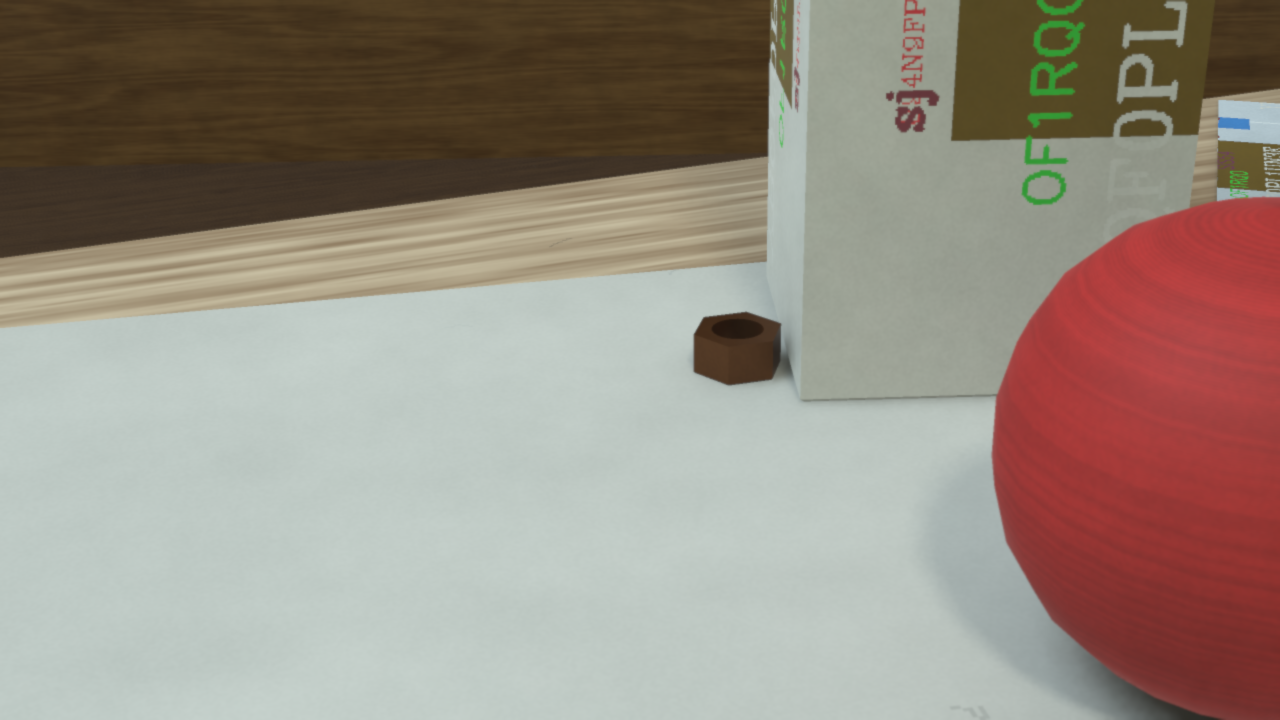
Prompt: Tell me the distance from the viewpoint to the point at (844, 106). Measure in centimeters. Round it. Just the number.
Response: 30

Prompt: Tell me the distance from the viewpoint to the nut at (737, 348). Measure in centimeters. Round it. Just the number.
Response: 32

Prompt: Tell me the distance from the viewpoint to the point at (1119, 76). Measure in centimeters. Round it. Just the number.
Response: 29

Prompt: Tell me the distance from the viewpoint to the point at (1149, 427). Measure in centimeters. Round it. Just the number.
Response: 20

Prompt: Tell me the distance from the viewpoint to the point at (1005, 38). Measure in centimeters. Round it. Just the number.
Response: 29

